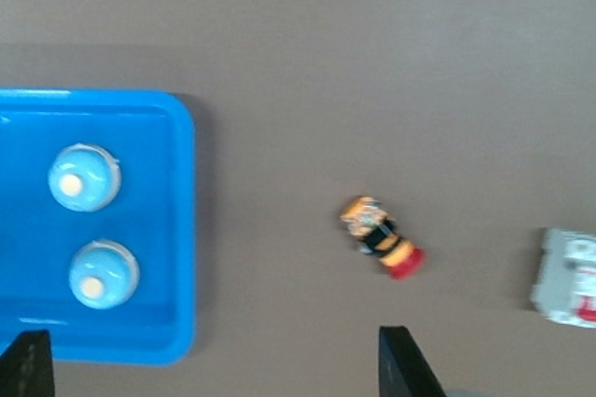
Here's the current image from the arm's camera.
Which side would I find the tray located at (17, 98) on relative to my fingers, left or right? Left.
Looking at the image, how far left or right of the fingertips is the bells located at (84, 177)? 13.9 cm to the left.
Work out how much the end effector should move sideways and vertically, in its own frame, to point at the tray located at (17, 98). 20.1 cm to the left / 5.4 cm up.
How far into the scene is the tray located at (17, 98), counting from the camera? 51.0 cm.
